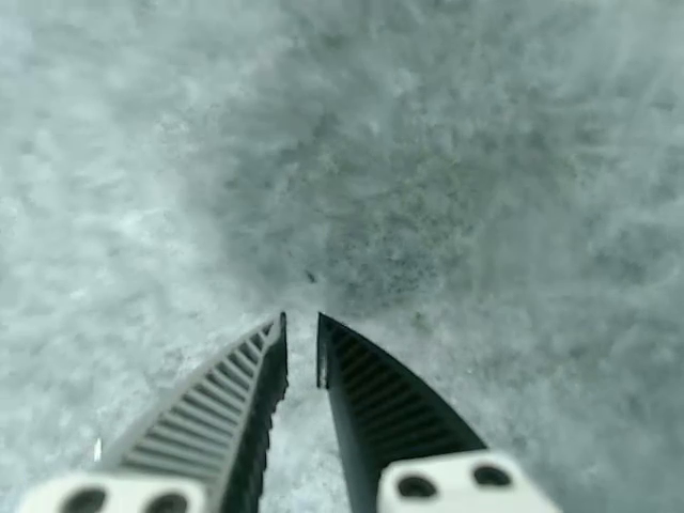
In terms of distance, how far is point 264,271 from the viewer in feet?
0.369

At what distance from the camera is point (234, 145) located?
10.4 centimetres

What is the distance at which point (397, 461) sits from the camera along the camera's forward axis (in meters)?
0.079

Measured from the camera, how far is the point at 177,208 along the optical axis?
0.356ft

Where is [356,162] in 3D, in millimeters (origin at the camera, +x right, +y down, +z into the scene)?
(5, -19, 104)

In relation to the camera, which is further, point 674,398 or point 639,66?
point 674,398

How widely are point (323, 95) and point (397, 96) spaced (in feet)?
0.050

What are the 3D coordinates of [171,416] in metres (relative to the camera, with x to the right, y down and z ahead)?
(-0.028, 0.029, 0.086)

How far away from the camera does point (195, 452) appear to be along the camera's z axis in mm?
79

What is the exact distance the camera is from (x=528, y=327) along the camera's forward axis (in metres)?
0.114

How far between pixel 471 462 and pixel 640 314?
0.210ft

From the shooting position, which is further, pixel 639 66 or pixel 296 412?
pixel 296 412

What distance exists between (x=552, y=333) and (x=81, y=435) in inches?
4.80

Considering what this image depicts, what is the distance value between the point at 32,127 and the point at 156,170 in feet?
0.091

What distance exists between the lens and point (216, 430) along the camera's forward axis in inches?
3.31

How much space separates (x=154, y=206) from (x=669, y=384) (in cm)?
12.8

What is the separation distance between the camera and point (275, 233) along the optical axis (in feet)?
0.360

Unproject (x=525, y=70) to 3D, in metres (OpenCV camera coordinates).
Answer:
(0.039, -0.036, 0.097)

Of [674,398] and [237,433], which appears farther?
[674,398]

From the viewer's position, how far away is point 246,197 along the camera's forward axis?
0.352 ft
